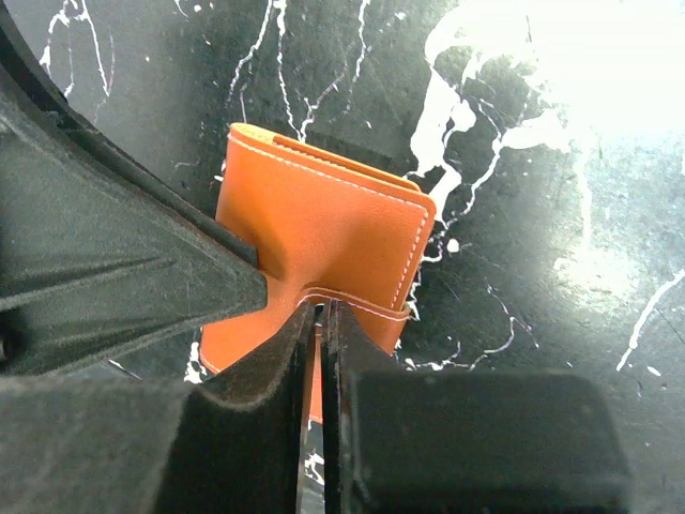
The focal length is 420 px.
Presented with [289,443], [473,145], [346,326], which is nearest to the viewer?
[289,443]

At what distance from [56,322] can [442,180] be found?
121 millimetres

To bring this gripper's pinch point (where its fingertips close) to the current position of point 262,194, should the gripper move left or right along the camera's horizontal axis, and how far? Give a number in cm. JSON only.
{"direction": "left", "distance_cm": 2.0}

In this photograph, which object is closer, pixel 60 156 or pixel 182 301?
pixel 60 156

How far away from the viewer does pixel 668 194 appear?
122mm

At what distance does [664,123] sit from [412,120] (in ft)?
0.23

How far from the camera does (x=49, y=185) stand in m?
0.10

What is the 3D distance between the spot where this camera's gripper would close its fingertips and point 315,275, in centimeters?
1.2

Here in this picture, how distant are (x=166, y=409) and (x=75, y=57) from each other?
0.19 m

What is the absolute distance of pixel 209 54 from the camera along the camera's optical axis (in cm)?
15.2

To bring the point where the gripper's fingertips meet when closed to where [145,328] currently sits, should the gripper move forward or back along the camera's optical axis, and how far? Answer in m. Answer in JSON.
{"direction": "back", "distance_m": 0.032}

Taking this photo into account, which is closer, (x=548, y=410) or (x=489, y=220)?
(x=548, y=410)

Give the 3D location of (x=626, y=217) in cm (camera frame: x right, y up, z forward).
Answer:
(8.7, 1.3, 12.8)

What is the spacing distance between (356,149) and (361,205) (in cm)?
2.5

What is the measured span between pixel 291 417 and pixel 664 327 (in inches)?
4.95

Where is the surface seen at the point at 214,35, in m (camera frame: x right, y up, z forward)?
(-0.046, 0.080, 0.149)

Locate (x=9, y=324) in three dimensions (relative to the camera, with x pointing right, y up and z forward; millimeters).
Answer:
(-83, -16, 104)

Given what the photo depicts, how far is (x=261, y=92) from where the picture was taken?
151 mm

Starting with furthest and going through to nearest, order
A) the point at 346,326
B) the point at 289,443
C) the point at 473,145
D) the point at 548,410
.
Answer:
the point at 473,145 > the point at 346,326 > the point at 289,443 > the point at 548,410

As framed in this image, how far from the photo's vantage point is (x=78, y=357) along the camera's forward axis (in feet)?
0.36

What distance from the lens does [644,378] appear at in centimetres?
14.3

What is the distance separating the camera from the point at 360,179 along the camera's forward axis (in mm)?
131

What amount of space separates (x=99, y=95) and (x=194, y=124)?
4.7cm

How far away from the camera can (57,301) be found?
107 mm

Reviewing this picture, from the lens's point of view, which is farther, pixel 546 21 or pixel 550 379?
pixel 546 21

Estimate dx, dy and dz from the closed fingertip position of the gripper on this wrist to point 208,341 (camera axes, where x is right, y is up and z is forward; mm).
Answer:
(-50, -17, 30)

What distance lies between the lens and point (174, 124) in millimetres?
167
